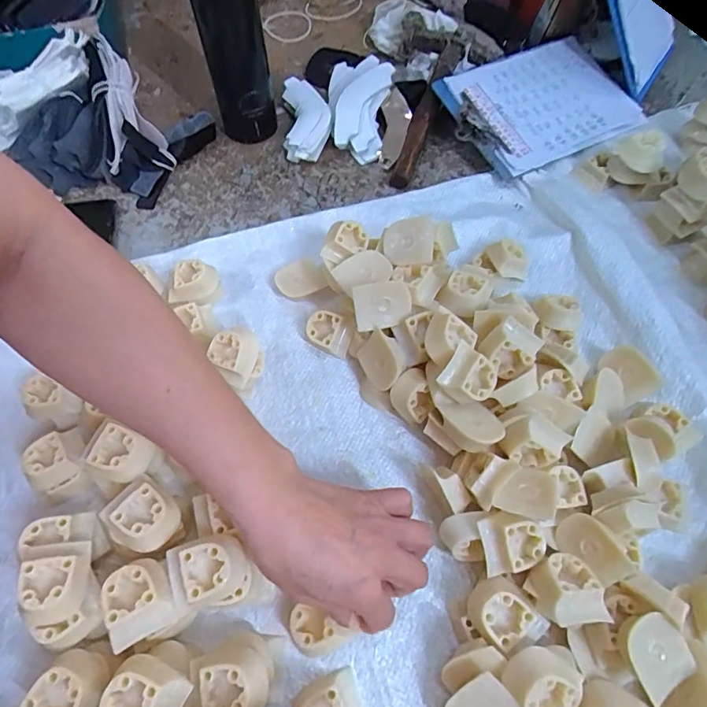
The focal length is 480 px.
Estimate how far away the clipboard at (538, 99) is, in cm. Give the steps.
Endpoints: (433, 84), (644, 117)
Physical size ≈ 26.1 cm
Size in pixels = √((644 − 433)² + (117 − 84)²) = 214 px
Depth = focal length × physical size ÷ size in pixels = 480 × 26.1 ÷ 214 = 58.5 cm
